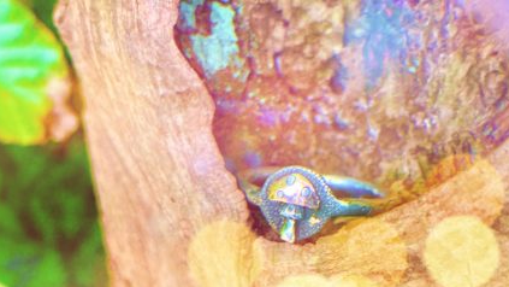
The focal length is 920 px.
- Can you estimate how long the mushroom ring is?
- 0.019 m
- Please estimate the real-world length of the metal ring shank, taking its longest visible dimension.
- 0.022 m
